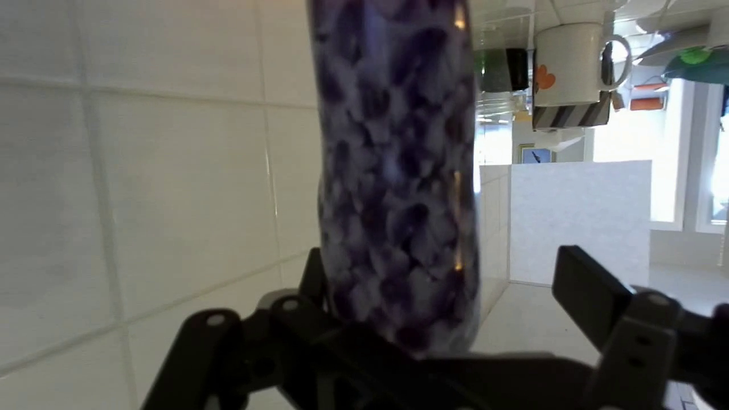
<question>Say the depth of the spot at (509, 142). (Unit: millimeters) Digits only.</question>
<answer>949</answer>
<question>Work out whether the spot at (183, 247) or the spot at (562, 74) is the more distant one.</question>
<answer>spot at (562, 74)</answer>
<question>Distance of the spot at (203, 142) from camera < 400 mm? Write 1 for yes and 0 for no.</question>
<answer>1</answer>
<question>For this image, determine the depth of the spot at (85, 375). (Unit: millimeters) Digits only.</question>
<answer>195</answer>
